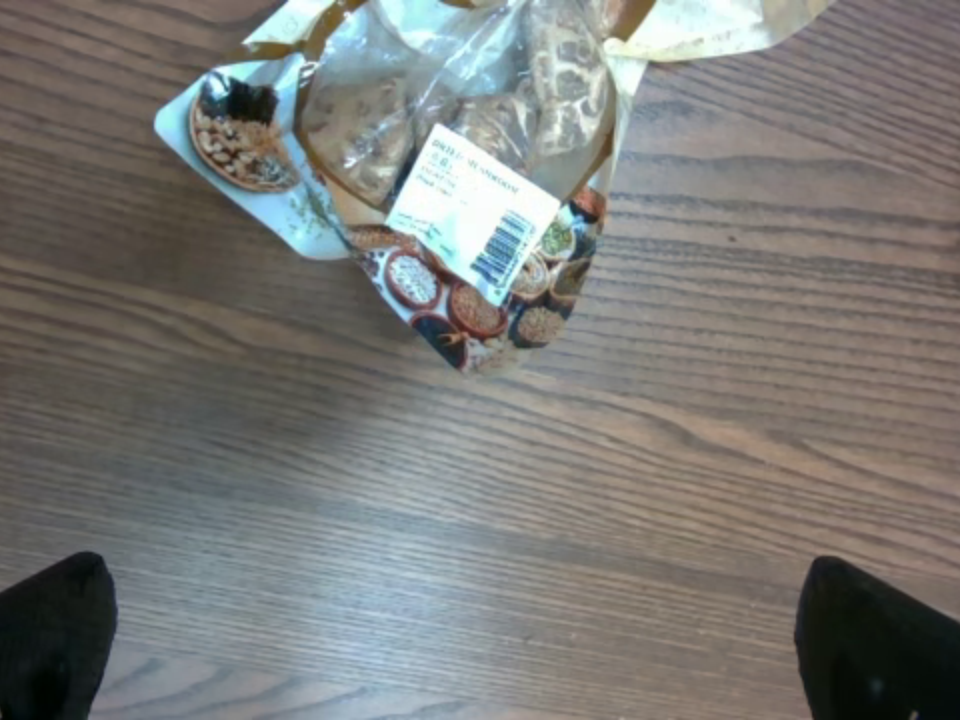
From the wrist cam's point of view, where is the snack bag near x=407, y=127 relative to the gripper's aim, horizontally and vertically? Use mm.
12 millimeters left, then 49 millimeters up
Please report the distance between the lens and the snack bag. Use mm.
198 millimeters
